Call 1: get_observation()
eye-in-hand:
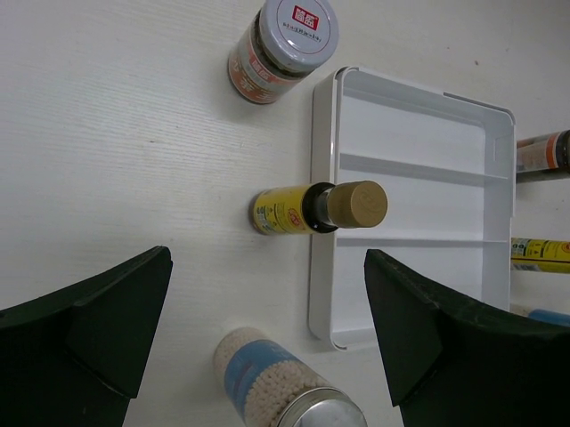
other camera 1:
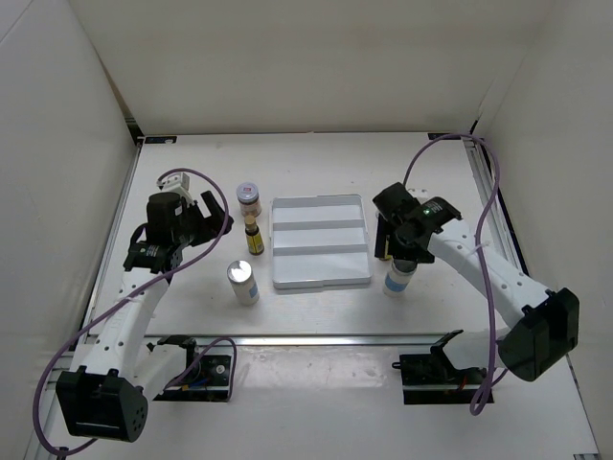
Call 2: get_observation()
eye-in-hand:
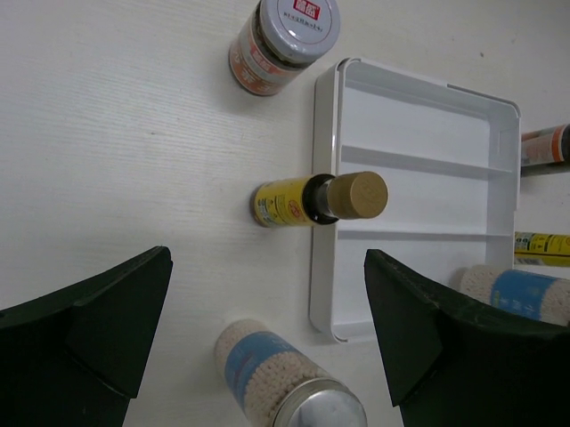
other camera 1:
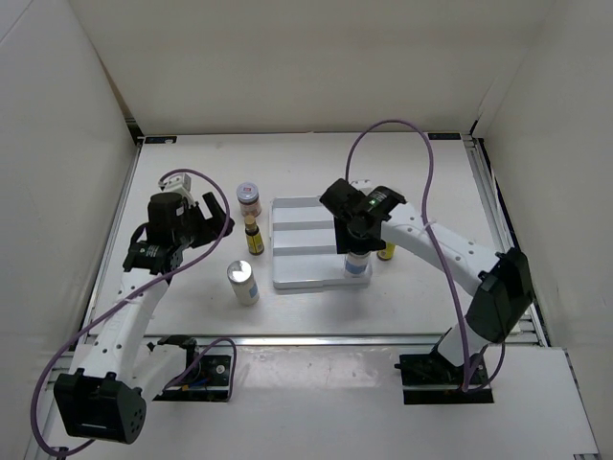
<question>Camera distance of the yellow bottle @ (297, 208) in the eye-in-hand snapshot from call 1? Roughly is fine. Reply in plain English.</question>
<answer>The yellow bottle @ (297, 208) in the eye-in-hand snapshot from call 1 sits 247 mm from the camera.</answer>
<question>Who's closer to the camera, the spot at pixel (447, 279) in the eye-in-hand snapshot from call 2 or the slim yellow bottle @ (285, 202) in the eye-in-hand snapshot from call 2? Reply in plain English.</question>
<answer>Of the spot at pixel (447, 279) in the eye-in-hand snapshot from call 2 and the slim yellow bottle @ (285, 202) in the eye-in-hand snapshot from call 2, nearest the camera position is the slim yellow bottle @ (285, 202) in the eye-in-hand snapshot from call 2.</answer>
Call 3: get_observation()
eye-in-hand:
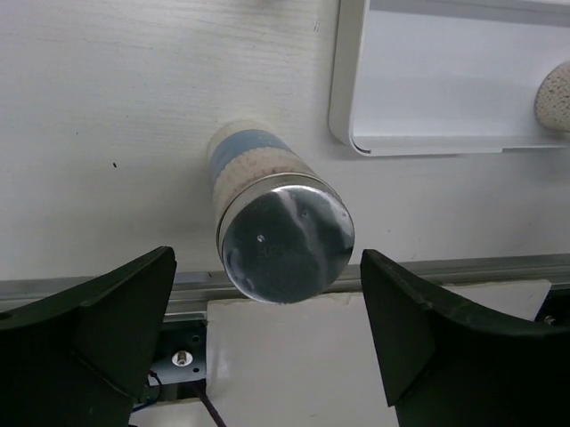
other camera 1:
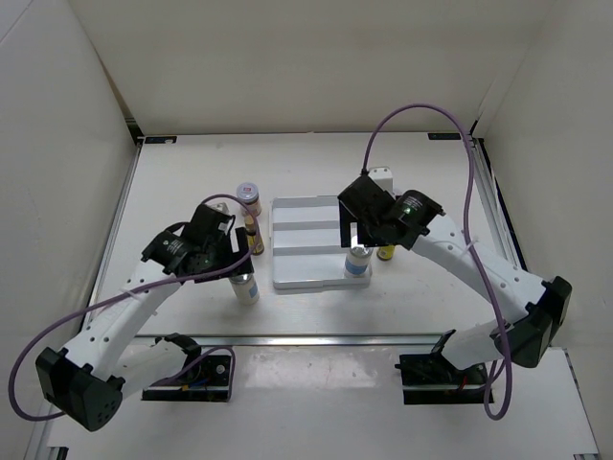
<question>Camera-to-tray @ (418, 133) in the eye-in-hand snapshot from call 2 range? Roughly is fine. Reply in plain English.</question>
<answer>The picture puts the tray @ (418, 133) in the eye-in-hand snapshot from call 2 at a depth of 408 mm.</answer>
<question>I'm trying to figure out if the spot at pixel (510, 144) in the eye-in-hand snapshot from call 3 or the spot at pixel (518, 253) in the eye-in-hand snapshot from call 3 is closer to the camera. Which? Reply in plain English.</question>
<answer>Out of the spot at pixel (510, 144) in the eye-in-hand snapshot from call 3 and the spot at pixel (518, 253) in the eye-in-hand snapshot from call 3, closest to the camera is the spot at pixel (510, 144) in the eye-in-hand snapshot from call 3.</answer>
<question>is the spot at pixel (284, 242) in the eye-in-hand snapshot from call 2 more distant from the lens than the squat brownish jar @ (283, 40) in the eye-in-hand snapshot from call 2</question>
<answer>yes</answer>
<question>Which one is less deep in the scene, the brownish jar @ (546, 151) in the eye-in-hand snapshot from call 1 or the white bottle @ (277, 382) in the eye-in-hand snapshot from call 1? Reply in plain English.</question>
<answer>Looking at the brownish jar @ (546, 151) in the eye-in-hand snapshot from call 1 and the white bottle @ (277, 382) in the eye-in-hand snapshot from call 1, the camera sits closer to the white bottle.</answer>
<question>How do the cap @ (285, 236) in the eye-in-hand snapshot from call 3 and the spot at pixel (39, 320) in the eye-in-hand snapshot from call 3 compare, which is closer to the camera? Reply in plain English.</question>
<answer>Weighing the cap @ (285, 236) in the eye-in-hand snapshot from call 3 against the spot at pixel (39, 320) in the eye-in-hand snapshot from call 3 for camera distance, the nearer is the spot at pixel (39, 320) in the eye-in-hand snapshot from call 3.</answer>
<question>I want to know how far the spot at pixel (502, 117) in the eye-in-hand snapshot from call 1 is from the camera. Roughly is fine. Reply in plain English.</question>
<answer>The z-distance from the camera to the spot at pixel (502, 117) in the eye-in-hand snapshot from call 1 is 437 mm.</answer>
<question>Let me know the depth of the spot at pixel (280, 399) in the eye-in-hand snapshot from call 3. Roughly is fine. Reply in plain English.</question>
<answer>The depth at the spot at pixel (280, 399) in the eye-in-hand snapshot from call 3 is 398 mm.</answer>
